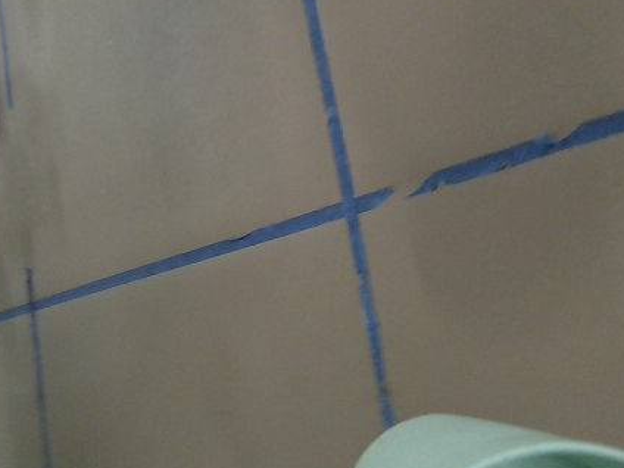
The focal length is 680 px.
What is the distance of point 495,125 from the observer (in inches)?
13.86

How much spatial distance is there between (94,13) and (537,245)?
1.435 feet

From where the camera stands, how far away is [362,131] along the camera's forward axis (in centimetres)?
40.6

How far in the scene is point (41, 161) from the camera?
0.650 meters

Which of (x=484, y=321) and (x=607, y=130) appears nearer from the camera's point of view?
(x=607, y=130)

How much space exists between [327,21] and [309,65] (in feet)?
0.096

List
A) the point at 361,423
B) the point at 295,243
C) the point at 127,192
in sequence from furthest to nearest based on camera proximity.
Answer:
the point at 127,192
the point at 295,243
the point at 361,423

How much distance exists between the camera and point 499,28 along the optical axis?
0.349 metres

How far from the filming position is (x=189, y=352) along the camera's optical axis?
1.685 feet

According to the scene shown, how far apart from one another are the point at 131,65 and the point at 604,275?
399 millimetres

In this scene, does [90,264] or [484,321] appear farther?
[90,264]

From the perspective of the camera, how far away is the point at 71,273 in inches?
24.42

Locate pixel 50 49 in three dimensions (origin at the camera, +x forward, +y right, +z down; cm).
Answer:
(63.6, -24.9, -17.6)

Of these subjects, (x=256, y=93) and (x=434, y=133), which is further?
(x=256, y=93)

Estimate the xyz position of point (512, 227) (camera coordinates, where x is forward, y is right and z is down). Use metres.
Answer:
(0.348, 0.101, -0.003)

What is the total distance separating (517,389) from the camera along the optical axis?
13.72 inches

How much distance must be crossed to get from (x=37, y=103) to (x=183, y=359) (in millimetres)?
312

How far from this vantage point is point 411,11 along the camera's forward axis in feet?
1.253

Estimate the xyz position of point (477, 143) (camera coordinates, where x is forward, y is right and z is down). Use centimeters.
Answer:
(35.9, 8.7, -4.8)

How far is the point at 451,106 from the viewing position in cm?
36.8

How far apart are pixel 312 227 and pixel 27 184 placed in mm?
374

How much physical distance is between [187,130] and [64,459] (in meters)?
0.344

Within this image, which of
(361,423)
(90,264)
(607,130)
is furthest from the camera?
(90,264)
